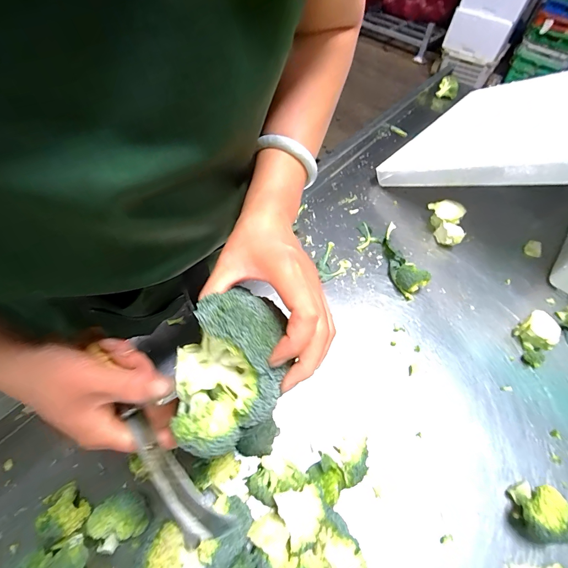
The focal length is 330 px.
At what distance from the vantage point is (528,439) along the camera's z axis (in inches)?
17.02

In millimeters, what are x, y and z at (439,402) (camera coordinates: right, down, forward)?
(212, 161, 450)

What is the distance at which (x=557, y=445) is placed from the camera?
427mm

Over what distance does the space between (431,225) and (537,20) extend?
7.610ft

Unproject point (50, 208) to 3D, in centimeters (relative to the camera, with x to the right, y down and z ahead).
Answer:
(-11.8, -3.8, 16.6)

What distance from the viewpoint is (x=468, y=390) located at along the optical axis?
465mm

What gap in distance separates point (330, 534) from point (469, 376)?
285 mm

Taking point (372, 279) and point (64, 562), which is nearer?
point (64, 562)

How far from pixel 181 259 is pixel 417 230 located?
0.505 metres

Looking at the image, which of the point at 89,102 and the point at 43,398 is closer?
the point at 89,102

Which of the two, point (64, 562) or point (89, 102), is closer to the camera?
point (89, 102)

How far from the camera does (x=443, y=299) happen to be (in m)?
0.549

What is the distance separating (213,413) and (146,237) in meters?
0.129

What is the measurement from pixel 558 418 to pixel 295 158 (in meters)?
0.489

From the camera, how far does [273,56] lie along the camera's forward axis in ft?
0.608

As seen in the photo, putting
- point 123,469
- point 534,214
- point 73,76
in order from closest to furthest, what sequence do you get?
1. point 73,76
2. point 123,469
3. point 534,214

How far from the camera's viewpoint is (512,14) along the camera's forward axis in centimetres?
180.7

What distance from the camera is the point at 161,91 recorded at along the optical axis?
0.154 meters

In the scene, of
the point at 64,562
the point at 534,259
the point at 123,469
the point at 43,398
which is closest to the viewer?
the point at 43,398

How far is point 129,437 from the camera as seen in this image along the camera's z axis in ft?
0.831

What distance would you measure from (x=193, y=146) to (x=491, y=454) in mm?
490

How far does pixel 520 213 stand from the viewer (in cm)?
83.5

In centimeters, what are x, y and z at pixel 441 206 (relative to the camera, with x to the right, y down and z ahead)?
(29.4, -14.6, 60.4)
